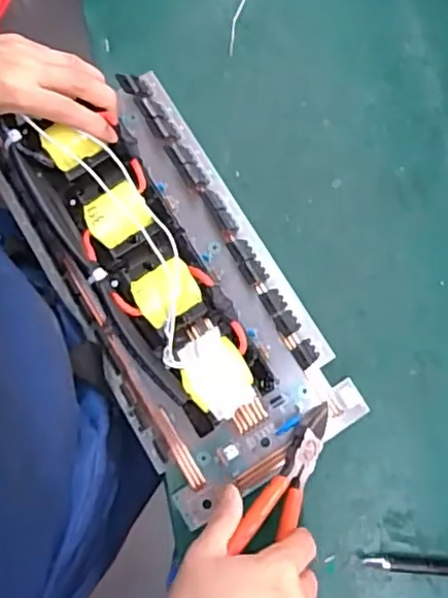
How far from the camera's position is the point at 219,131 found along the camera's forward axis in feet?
1.457

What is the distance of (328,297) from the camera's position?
1.427 ft

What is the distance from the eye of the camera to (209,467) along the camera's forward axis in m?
0.430

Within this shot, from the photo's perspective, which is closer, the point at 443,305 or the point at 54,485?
the point at 54,485

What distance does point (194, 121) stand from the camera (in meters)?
0.448

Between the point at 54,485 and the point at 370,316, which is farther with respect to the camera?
the point at 370,316

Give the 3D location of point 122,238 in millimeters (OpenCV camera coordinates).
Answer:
(-66, -41, 405)

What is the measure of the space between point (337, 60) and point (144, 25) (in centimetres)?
15.0

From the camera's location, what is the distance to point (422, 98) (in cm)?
42.8

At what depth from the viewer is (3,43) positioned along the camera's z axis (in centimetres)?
38.3

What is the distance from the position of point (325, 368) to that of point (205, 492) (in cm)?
11.2

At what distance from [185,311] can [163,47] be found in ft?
0.670

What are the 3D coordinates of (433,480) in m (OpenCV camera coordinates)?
(0.139, 0.118, 0.419)

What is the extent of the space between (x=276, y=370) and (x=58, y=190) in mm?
190

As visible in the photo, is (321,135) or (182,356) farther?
(321,135)

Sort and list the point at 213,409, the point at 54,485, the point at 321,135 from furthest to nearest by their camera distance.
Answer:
the point at 321,135 > the point at 213,409 > the point at 54,485

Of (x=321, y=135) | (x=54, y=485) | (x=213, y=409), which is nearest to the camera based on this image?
(x=54, y=485)

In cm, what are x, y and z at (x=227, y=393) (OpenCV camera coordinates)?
(0.3, 5.6, 39.3)

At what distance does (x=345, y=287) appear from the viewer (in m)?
0.435

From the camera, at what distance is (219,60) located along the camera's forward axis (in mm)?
446

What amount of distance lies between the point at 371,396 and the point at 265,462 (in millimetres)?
83

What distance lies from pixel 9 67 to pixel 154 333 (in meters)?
0.189

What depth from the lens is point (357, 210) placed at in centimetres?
43.6
